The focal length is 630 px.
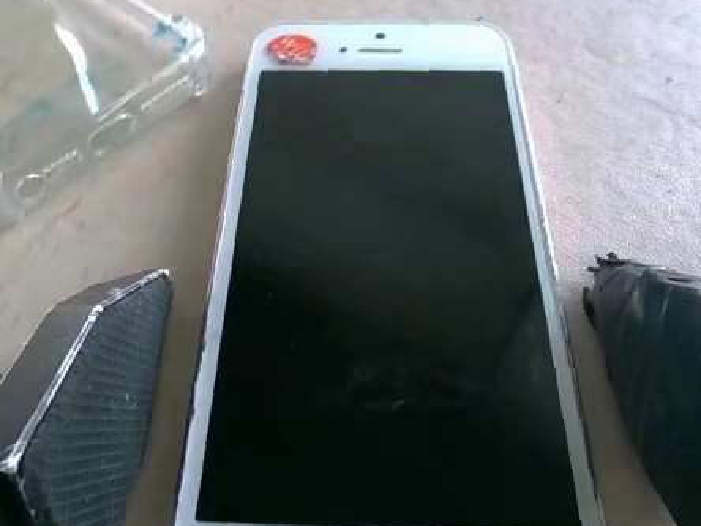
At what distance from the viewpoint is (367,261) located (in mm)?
102

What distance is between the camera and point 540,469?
83 millimetres

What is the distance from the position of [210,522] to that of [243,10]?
123 mm

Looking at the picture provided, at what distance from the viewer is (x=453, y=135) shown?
0.116 meters

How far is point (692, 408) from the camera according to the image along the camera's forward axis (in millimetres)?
75

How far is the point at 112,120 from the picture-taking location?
0.411ft

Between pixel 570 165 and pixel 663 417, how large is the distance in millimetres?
62

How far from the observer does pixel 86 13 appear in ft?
0.493

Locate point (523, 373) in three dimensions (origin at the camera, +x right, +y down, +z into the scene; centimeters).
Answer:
(2.5, 1.6, 9.0)

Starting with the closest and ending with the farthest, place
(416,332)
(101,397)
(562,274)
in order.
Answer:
(101,397)
(416,332)
(562,274)

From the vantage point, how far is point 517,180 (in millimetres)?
108

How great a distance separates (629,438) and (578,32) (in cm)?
9.8

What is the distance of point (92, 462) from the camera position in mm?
70

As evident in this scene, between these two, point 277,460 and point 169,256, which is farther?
point 169,256

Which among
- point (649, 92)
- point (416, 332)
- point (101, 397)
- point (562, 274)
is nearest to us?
point (101, 397)

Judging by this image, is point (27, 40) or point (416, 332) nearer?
point (416, 332)

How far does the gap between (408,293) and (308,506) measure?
3.5 cm

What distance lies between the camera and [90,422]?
0.230ft

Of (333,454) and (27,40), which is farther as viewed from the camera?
(27,40)

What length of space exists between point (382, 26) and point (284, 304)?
0.068 meters

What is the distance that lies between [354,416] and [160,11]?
11.7 cm

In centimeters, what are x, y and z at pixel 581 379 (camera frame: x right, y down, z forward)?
(3.6, 1.8, 10.1)

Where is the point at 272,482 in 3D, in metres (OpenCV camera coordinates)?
(-0.010, 0.029, 0.083)
